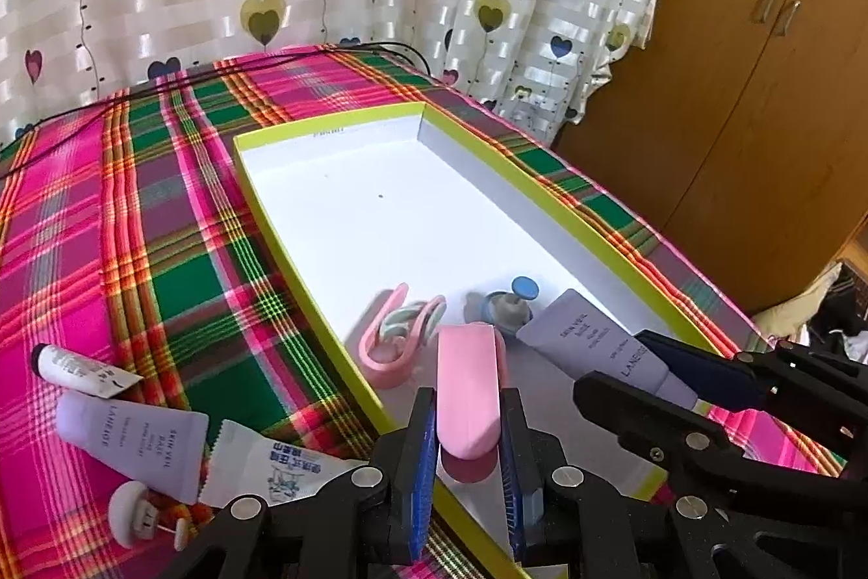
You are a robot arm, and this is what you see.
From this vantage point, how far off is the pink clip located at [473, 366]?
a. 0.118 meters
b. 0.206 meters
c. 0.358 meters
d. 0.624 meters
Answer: a
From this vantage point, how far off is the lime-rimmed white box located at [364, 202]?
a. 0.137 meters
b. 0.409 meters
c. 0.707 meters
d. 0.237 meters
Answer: d
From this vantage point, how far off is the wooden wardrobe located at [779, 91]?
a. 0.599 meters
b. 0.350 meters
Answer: a
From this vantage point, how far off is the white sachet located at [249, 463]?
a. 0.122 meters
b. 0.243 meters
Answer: a
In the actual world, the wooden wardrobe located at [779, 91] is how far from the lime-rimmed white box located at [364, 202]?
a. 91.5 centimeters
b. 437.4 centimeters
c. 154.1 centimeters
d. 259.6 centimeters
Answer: a
